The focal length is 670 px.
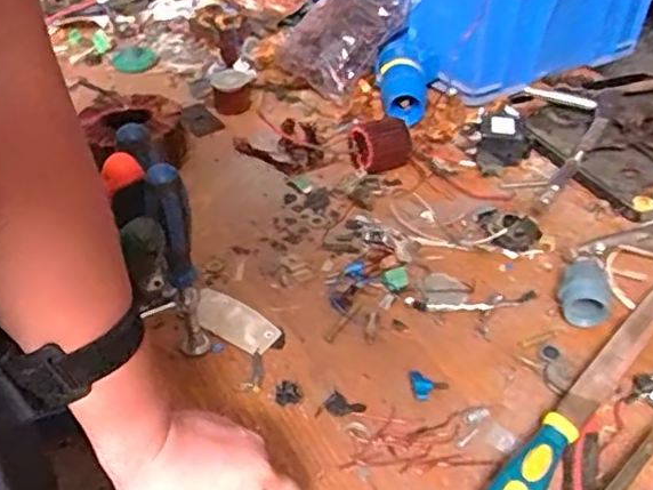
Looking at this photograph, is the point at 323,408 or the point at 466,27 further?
the point at 466,27

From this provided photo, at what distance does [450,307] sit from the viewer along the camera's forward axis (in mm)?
629

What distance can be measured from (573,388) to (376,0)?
1.983 ft

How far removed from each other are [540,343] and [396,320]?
0.13 metres

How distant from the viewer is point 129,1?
1144 mm

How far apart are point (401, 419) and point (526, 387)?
11.1 centimetres

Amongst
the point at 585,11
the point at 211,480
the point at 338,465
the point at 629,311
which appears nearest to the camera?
the point at 211,480

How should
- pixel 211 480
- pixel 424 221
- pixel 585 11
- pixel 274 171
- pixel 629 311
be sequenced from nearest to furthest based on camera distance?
pixel 211 480, pixel 629 311, pixel 424 221, pixel 274 171, pixel 585 11

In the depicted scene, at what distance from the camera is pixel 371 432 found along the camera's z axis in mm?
526

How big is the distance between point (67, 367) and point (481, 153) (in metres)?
0.60

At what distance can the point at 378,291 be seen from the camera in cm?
64.7

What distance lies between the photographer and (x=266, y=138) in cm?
87.2

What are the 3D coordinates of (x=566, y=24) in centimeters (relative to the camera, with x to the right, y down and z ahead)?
(32.1, -29.5, 92.5)

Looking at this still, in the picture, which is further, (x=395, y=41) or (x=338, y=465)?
(x=395, y=41)

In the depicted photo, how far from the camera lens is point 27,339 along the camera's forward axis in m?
0.33

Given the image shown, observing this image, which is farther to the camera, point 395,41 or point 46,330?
point 395,41

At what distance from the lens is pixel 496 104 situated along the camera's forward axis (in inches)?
35.34

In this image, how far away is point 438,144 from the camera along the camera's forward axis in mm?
843

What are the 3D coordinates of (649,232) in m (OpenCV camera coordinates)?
(0.329, -0.012, 0.705)

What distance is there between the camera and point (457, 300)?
2.101 feet

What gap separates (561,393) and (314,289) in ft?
0.78

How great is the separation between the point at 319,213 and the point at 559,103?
0.38 metres

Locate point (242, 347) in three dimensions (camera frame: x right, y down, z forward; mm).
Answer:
(-75, 92, 596)
